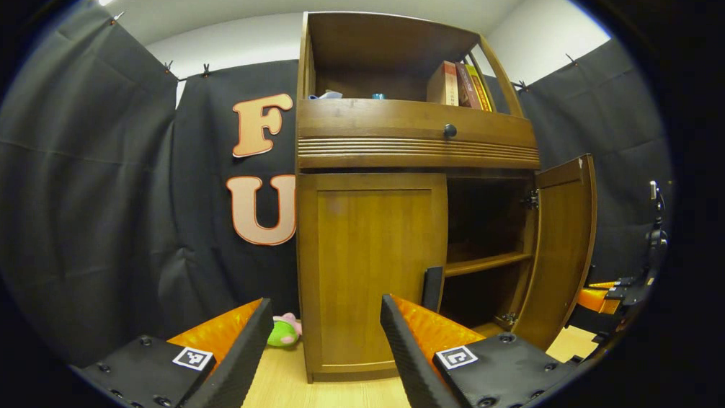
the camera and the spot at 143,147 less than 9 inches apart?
no
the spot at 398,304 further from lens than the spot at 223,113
no
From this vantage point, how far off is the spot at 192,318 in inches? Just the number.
24.8
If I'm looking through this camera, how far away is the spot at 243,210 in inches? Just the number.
26.7
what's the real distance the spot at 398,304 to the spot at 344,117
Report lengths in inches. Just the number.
11.4
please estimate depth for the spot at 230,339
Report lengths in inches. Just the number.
3.0
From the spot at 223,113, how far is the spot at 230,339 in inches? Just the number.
32.6
